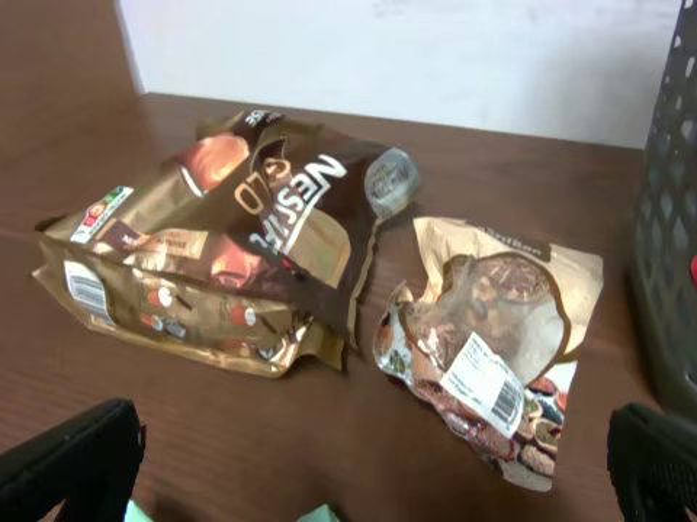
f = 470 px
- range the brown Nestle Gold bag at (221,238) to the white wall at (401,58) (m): 0.390
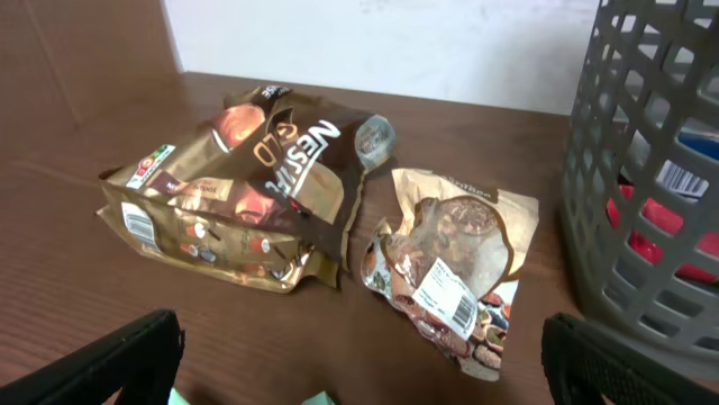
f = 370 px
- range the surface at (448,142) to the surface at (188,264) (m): 0.343
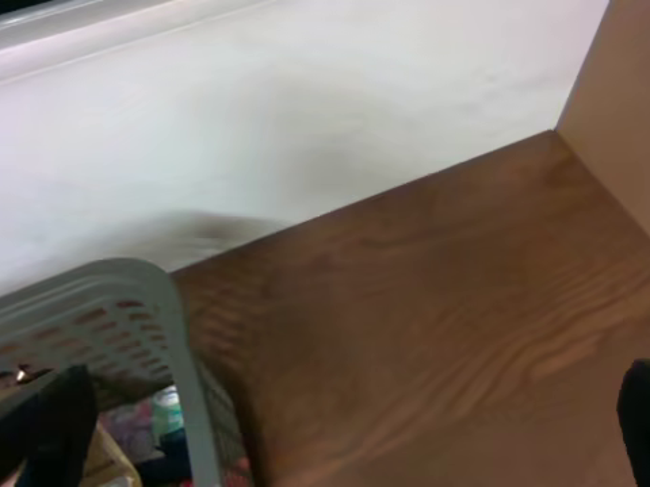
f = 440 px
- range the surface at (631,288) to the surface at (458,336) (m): 0.249
